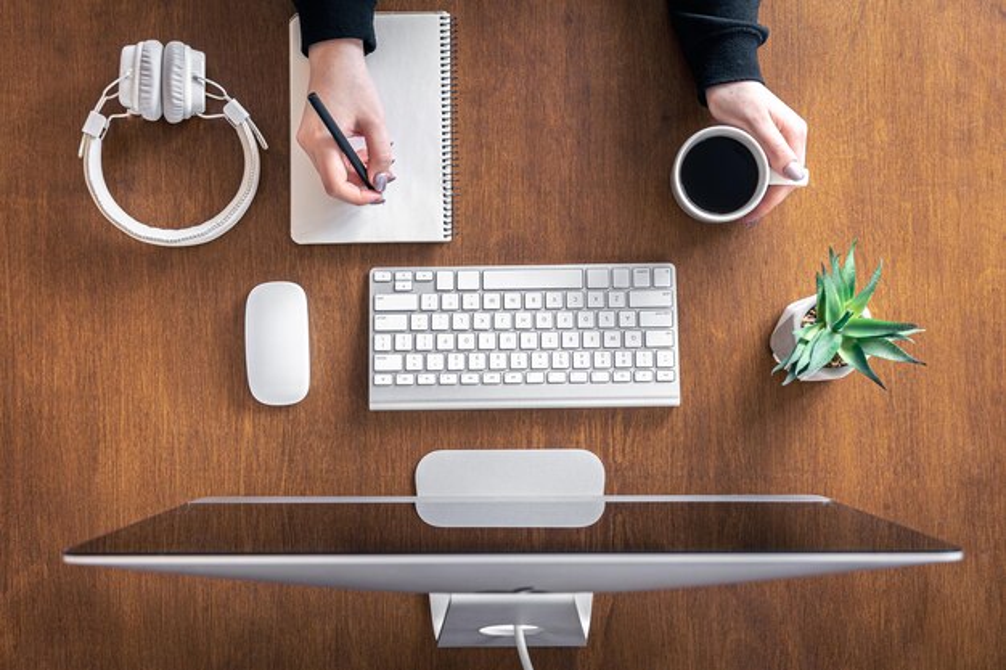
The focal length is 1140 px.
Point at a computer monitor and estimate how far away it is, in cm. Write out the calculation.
Pixel: (515, 559)
Edge pixels: (71, 553), (958, 553)
Apparent size = 958 - 71 = 887 px
True size ~ 61.0 cm
Distance from the camera = focal length * true size / apparent size = 1140 * 61.0 / 887 = 78.4 cm
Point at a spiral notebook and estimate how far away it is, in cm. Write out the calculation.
Pixel: (410, 132)
Edge pixels: (360, 241), (421, 13)
Apparent size = sqrt((421 - 360)**2 + (241 - 13)**2) = 236 px
True size ~ 20.9 cm
Distance from the camera = focal length * true size / apparent size = 1140 * 20.9 / 236 = 101.0 cm
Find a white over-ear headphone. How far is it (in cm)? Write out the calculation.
Pixel: (177, 103)
Edge pixels: (148, 40), (192, 245)
Apparent size = sqrt((192 - 148)**2 + (245 - 40)**2) = 210 px
True size ~ 18.0 cm
Distance from the camera = focal length * true size / apparent size = 1140 * 18.0 / 210 = 97.7 cm
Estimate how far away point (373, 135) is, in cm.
97.7
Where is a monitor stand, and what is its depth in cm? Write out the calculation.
Pixel: (511, 487)
Edge pixels: (510, 646), (511, 450)
Apparent size = sqrt((511 - 510)**2 + (646 - 450)**2) = 196 px
True size ~ 16.5 cm
Distance from the camera = focal length * true size / apparent size = 1140 * 16.5 / 196 = 96.0 cm
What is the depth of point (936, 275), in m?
1.017
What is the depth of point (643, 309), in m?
1.000
